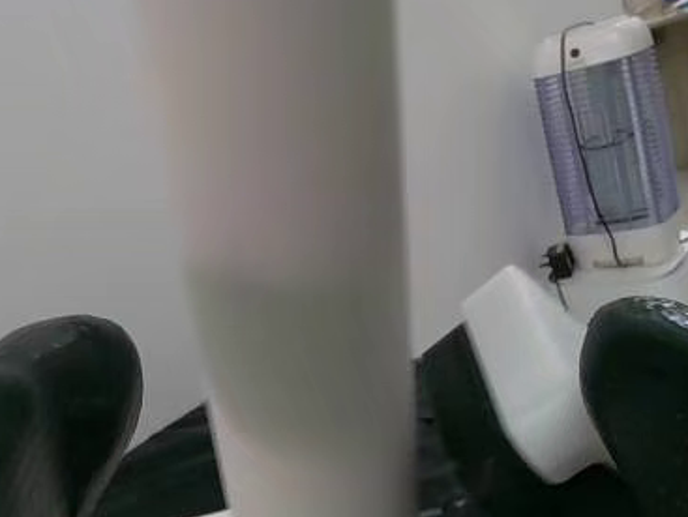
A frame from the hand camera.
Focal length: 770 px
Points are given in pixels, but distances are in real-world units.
distance from pixel column 632, row 409 to pixel column 672, row 510 is roughly 1.2 cm
The 3D distance between pixel column 274, row 75 and pixel column 12, row 366 comes to 4.4 cm.
Measured from the camera, pixel column 47, row 356 is 8.0 cm away.
